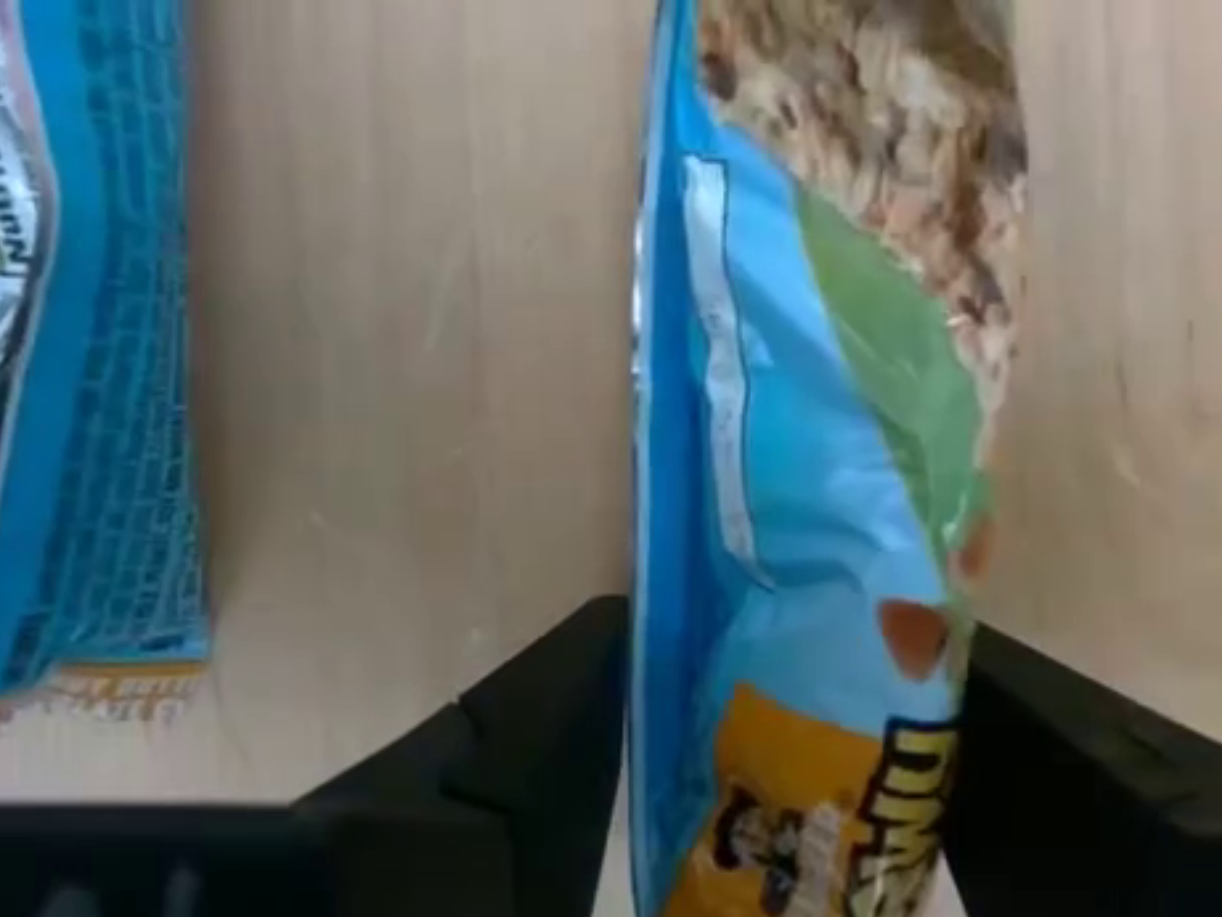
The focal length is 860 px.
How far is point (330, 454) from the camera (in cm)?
9.8
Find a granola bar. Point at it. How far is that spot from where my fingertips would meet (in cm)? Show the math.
Where the fingertips would meet: pixel (758, 626), depth ≈ 10.9 cm
Granola bar: pixel (825, 398), depth ≈ 6.8 cm
Ahead = object depth - fingertip depth = 6.8 - 10.9 = -4.1 cm
Right of the fingertips ≈ 0.1 cm
Down from the fingertips ≈ -2.5 cm
Distance = √(ahead² + right² + down²) = √((-4.1)² + 0.1² + (-2.5)²) = 4.8 cm
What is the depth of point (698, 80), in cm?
6.7
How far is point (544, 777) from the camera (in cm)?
6.7
